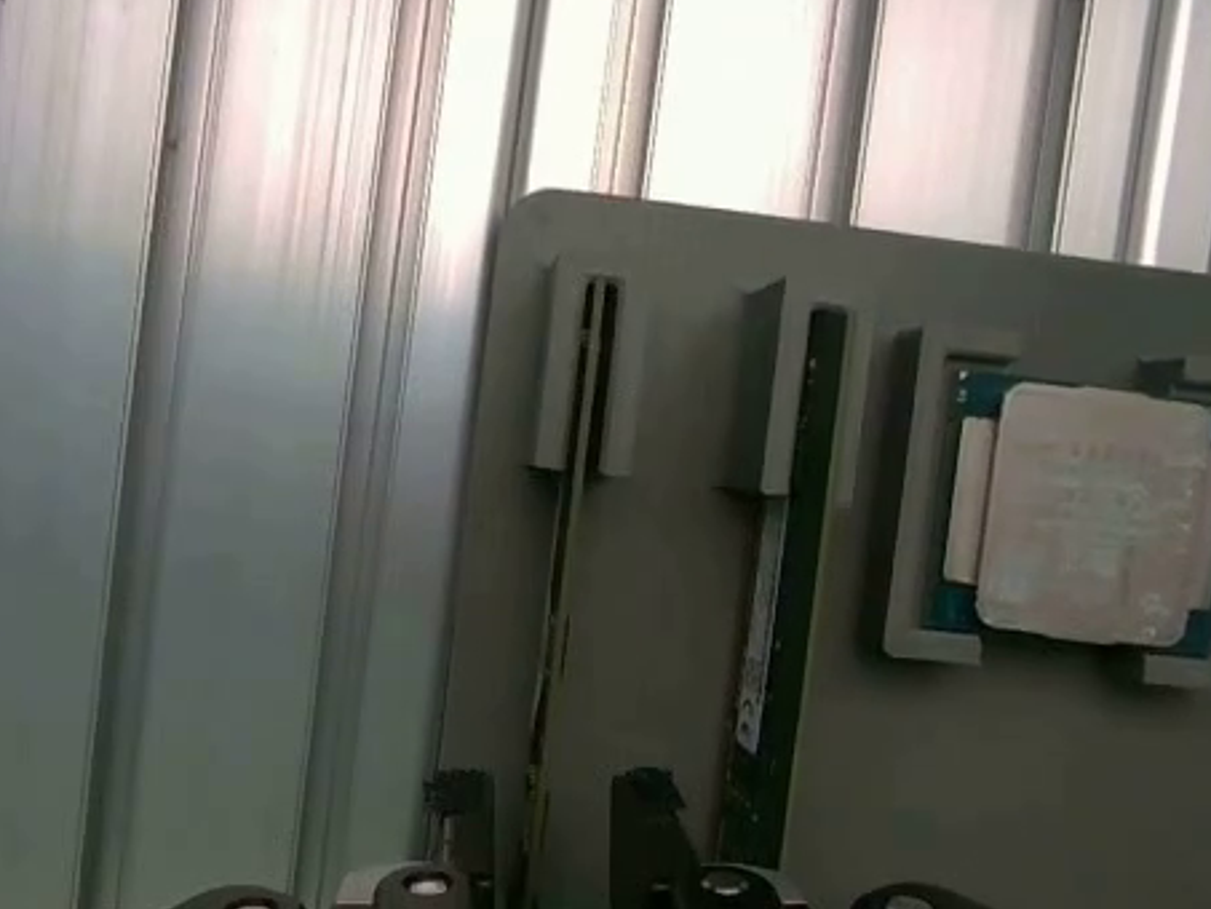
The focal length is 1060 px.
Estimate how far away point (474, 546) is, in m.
0.191
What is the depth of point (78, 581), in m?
0.191
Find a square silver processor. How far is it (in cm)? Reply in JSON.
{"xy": [1100, 538], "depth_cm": 17.9}
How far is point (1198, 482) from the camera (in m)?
0.180
